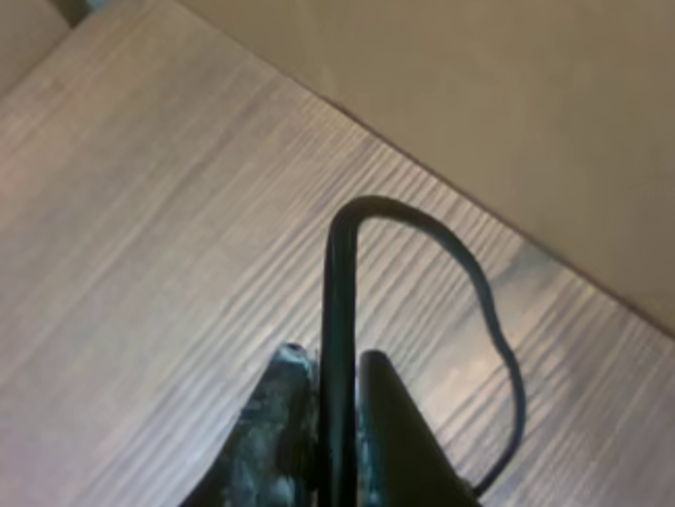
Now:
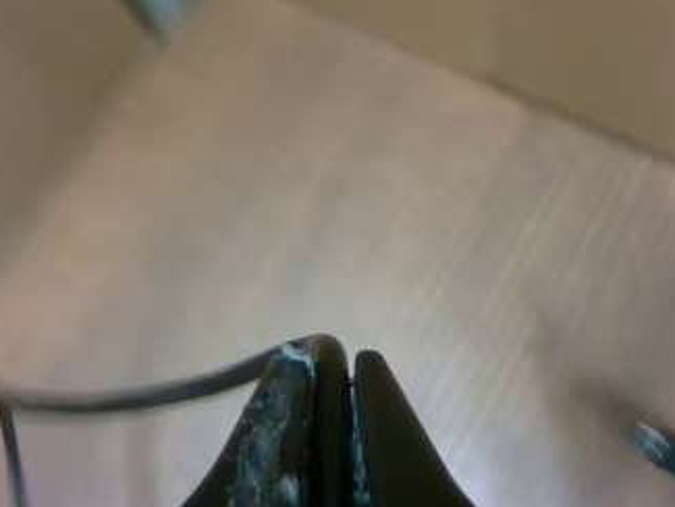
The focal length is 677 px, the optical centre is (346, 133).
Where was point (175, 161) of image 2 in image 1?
[70, 134]
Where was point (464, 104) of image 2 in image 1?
[316, 123]
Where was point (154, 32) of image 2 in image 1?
[78, 22]
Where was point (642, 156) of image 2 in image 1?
[450, 190]
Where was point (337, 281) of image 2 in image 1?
[179, 256]
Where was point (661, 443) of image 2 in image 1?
hidden
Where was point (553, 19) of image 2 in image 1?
[360, 64]
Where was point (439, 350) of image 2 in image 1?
[247, 325]
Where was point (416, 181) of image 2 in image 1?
[262, 182]
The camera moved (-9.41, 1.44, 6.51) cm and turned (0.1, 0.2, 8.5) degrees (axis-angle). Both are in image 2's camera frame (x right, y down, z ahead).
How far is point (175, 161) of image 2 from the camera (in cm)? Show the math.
Match in image 1: (70, 134)
Lens distortion: small
With the camera's turn undone = (70, 134) rotated by (-0.1, -0.2, -8.5) degrees = (71, 176)
Disparity in x = 71 - 175 = -104 px
Pixels from centre = 71 - 346 = -275 px
Depth = (focal length * move right - pixels from centre * move ahead) / disparity = (677 * (-9.41) - (-275) * 6.51) / (-104) = (-6370.57 - (-1790.25)) / (-104) = -4580.32 / (-104) = 44.0 cm
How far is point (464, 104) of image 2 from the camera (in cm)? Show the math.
Match in image 1: (316, 123)
Lens distortion: small
With the camera's turn undone = (316, 123) rotated by (-0.1, -0.2, -8.5) degrees = (313, 129)
Disparity in x = 313 - 464 = -151 px
Pixels from centre = 313 - 346 = -33 px
Depth = (focal length * move right - pixels from centre * move ahead) / disparity = (677 * (-9.41) - (-33) * 6.51) / (-151) = (-6370.57 - (-214.83)) / (-151) = -6155.74 / (-151) = 40.8 cm
